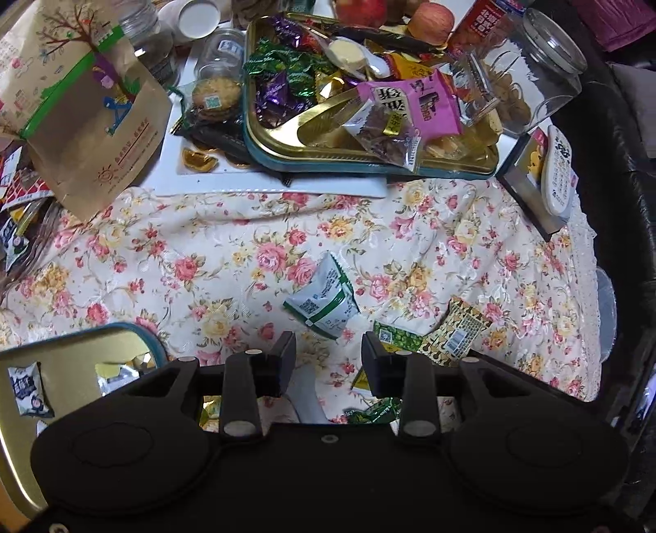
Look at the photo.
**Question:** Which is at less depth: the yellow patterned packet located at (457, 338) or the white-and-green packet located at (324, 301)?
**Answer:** I'd say the white-and-green packet.

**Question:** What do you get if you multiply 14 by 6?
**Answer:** Multiplying 14 by 6 gives 84.

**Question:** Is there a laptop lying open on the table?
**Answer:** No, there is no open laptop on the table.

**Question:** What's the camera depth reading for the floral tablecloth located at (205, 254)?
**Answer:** It's about 25.7 cm away.

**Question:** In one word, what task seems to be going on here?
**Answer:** Sorting

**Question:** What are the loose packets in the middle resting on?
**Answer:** They are resting on a cloth with a pink and yellow flower print.

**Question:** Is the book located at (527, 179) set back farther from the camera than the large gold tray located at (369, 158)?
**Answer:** yes

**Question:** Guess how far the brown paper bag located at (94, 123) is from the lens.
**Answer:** The depth is 17.9 cm.

